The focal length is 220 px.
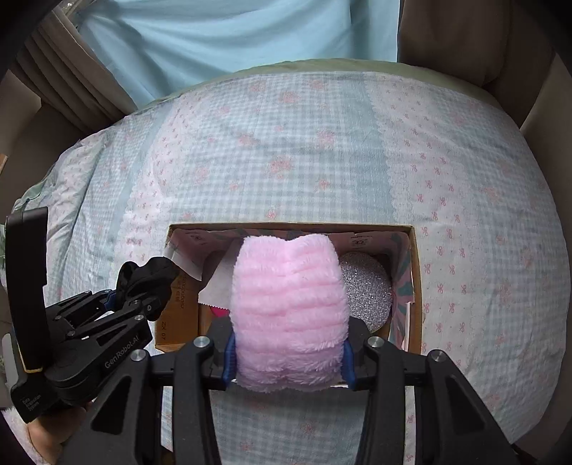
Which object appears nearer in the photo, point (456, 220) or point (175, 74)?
point (456, 220)

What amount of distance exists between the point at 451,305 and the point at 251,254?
1.091ft

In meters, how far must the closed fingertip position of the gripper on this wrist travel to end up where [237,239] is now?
0.179

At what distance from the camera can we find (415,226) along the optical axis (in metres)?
0.314

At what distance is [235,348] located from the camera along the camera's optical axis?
83 mm

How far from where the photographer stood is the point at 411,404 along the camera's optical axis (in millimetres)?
228

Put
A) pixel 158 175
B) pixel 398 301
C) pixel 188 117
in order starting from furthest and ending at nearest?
1. pixel 188 117
2. pixel 158 175
3. pixel 398 301

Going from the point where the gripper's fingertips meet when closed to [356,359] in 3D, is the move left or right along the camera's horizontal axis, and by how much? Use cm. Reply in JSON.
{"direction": "right", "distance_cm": 2.5}

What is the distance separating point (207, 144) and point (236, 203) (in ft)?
0.649

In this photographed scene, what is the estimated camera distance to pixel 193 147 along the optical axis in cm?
46.0

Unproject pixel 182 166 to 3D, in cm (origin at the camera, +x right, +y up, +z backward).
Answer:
(-24.5, 18.4, -45.0)

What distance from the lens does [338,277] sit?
0.093 m

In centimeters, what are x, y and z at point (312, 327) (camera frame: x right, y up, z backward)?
(1.0, -3.2, -8.1)

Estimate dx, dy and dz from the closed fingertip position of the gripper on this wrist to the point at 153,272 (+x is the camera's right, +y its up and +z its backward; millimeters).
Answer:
(-114, 13, -31)

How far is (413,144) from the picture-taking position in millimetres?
349

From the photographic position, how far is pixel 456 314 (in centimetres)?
25.7

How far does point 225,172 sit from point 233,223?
0.203m

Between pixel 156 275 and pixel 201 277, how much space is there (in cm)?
17.4

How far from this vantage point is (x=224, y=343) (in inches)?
3.08

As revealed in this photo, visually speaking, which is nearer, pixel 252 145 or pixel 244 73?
pixel 252 145

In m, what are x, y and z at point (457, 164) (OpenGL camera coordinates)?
(0.344, 0.163, -0.321)

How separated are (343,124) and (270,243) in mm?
400

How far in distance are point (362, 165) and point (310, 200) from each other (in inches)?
4.65

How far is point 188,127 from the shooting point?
0.493 metres

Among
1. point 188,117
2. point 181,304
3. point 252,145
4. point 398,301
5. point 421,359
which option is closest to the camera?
point 421,359

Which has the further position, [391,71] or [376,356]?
[391,71]

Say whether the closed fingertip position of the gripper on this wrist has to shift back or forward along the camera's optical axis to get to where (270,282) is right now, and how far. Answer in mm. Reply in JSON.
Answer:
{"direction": "back", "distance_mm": 37}
